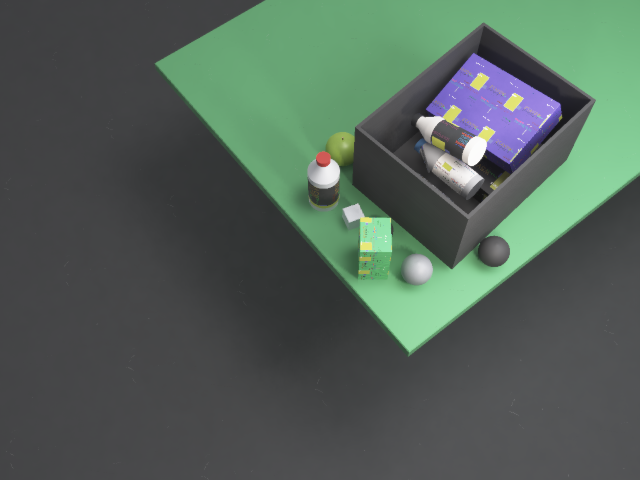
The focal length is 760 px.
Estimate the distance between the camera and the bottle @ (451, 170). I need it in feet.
5.1 feet, roughly.
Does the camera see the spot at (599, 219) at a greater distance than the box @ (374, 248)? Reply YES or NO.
YES
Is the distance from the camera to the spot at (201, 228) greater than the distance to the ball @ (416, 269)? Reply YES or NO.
YES
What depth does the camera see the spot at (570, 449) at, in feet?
Roughly 6.8 feet.
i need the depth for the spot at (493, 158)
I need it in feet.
I'd estimate 5.3 feet.
